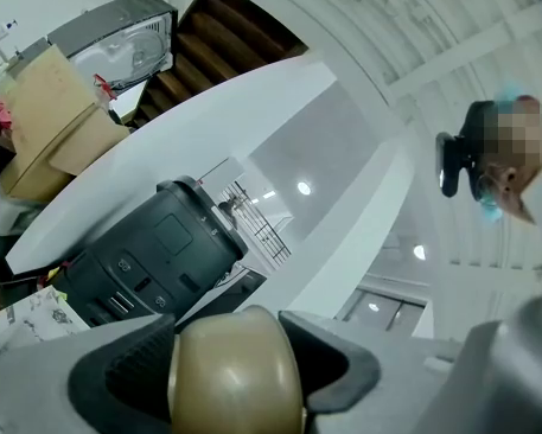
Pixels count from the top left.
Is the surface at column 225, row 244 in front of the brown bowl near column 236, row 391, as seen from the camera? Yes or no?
No
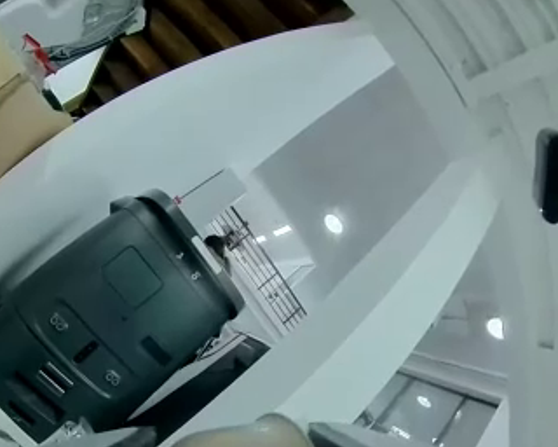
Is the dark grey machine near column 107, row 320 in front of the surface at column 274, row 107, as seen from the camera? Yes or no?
Yes
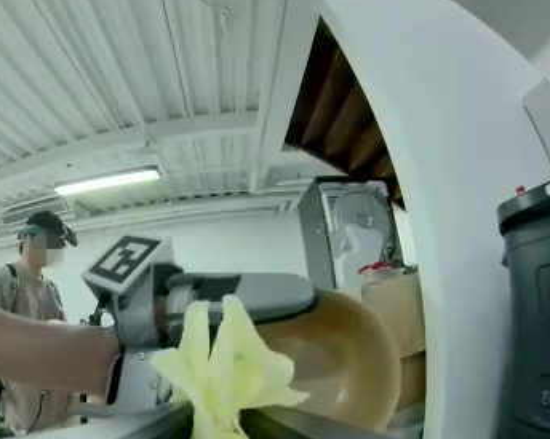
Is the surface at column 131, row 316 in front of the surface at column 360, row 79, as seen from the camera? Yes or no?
Yes
